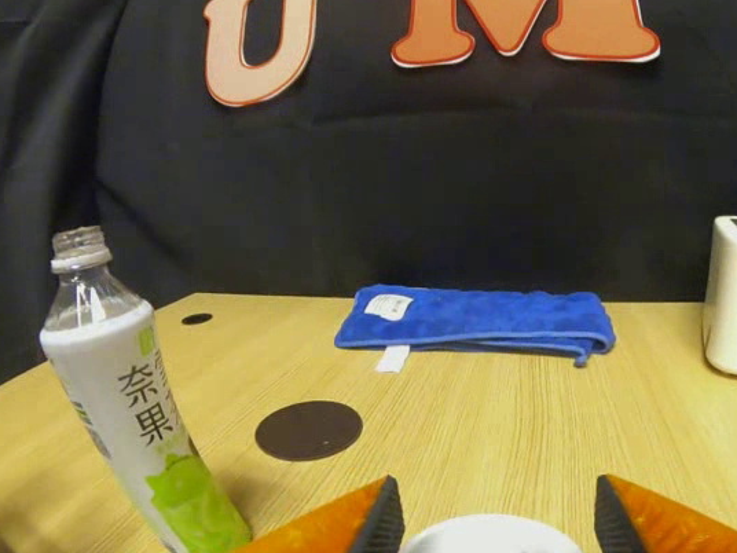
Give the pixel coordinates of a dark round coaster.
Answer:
[308,431]

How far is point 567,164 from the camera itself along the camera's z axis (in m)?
0.56

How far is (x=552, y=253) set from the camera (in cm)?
61.5

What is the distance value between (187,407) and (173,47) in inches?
33.54

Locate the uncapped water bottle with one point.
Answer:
(131, 406)

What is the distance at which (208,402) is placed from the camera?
44.9cm

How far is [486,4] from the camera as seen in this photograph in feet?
1.68

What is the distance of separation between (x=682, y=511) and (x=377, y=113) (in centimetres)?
67.6

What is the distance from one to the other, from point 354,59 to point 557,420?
0.64 meters

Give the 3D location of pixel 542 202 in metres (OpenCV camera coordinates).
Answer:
(0.247, -0.124, 0.595)

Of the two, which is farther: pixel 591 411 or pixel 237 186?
pixel 237 186

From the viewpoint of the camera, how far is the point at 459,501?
0.841 ft

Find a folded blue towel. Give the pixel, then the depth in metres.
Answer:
(475, 318), 0.555 metres

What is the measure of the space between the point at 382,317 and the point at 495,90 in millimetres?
402

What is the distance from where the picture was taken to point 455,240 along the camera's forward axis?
0.67 meters

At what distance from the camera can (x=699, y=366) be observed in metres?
0.38

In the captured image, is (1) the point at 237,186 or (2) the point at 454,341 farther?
(1) the point at 237,186

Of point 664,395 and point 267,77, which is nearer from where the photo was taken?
point 664,395

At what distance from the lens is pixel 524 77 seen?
53.8 centimetres

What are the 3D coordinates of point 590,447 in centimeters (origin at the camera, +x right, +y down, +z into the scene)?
(16.6, 15.4, 28.8)
